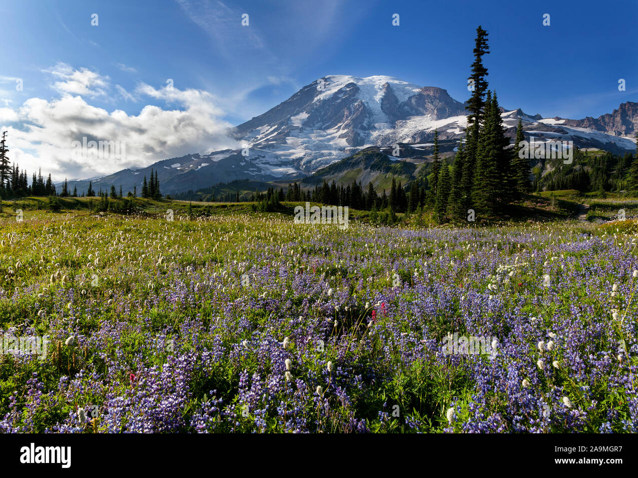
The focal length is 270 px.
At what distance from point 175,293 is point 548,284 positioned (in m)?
7.29

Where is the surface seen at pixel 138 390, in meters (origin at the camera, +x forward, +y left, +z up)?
(2.78, 1.83, -1.54)

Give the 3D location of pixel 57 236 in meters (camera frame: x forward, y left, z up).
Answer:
(11.33, 10.77, 0.10)

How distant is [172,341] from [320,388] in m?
2.16

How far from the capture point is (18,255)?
825 cm

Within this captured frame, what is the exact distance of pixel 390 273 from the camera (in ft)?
24.8

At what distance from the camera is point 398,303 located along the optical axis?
5327mm

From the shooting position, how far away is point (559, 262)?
7232mm

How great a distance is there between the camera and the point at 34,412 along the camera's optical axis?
2.47m

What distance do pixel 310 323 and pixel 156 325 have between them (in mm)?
2569

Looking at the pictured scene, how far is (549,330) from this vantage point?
3.81m

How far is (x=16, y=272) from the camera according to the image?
675cm

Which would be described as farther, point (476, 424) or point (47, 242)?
point (47, 242)

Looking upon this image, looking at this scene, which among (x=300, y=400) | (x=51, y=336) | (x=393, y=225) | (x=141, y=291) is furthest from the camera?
(x=393, y=225)

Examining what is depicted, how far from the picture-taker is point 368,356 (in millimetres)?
3797

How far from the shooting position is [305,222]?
68.7ft

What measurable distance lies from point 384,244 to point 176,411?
1009cm

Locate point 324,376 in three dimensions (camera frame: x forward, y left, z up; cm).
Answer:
(323, -6, -163)
